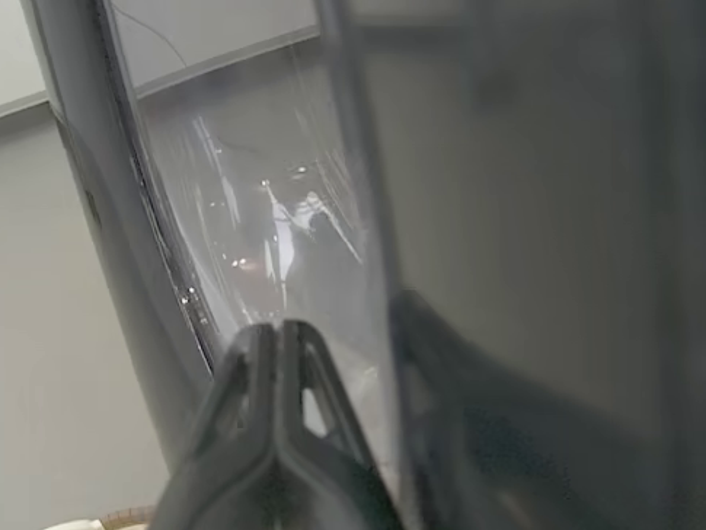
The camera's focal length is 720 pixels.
Behind point 15,468, at a greater camera distance, sits point 31,152, by 18.9 inches.
Along the camera's viewing axis, point 2,449 is 27.7 inches out.
Point 74,453 has a depth from the camera of 27.7 inches.
